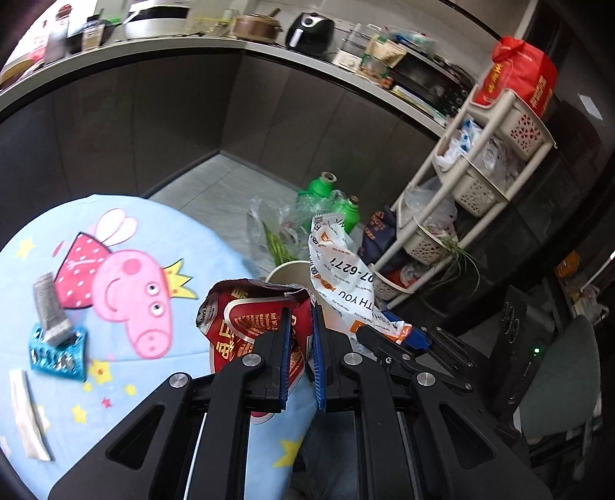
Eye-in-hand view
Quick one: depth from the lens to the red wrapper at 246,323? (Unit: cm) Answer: 13.5cm
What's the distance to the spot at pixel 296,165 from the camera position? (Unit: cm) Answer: 133.1cm
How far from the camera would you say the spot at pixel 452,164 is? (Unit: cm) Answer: 59.5cm
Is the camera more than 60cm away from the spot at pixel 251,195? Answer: yes
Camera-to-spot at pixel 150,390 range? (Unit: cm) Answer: 18.4cm
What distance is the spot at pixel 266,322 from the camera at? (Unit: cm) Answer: 13.4cm
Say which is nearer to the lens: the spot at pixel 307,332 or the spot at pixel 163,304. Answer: the spot at pixel 307,332
